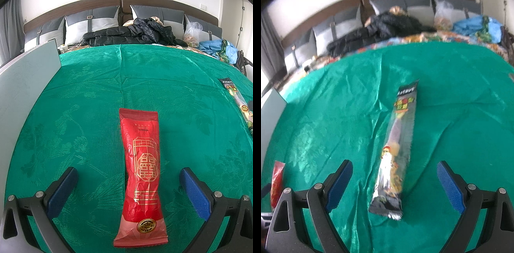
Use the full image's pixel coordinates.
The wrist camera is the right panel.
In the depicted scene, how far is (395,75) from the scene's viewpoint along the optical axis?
25.9 cm

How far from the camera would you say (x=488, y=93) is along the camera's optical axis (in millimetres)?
172

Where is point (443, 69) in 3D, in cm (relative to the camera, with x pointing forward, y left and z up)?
(23.9, -12.9, 13.4)

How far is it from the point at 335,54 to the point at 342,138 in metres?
0.828

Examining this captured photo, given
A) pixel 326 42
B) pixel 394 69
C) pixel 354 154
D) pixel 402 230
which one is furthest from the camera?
pixel 326 42

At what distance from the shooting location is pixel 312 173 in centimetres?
16.8

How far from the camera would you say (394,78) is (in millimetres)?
251

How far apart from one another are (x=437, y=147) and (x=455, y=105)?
8.3cm

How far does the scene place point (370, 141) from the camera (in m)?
0.177

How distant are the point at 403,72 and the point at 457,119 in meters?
0.166

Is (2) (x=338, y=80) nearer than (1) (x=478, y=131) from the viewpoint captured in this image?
No

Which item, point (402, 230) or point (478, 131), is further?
point (478, 131)

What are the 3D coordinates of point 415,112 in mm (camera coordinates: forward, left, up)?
(169, -39, 21)

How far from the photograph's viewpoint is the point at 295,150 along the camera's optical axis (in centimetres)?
20.8

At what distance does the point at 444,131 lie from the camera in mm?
157

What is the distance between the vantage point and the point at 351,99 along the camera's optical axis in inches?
9.73

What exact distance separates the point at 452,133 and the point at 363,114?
0.494ft
